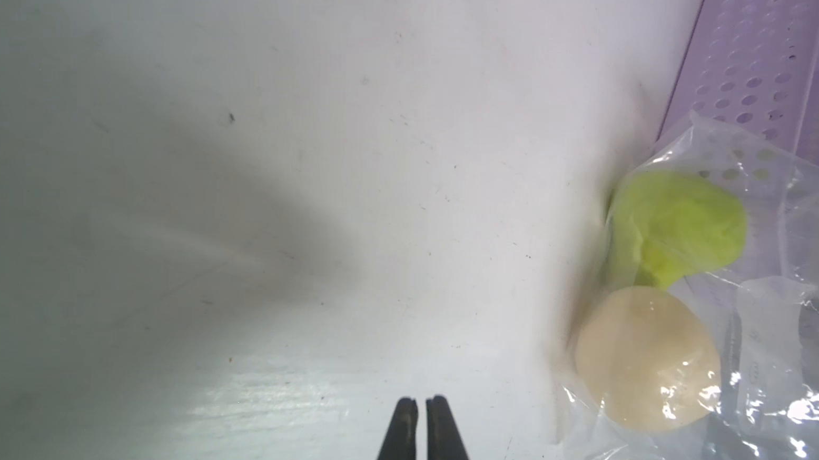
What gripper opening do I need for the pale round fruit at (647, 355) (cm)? About 6.7 centimetres across.
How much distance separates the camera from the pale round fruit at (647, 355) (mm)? The depth is 181 millimetres.
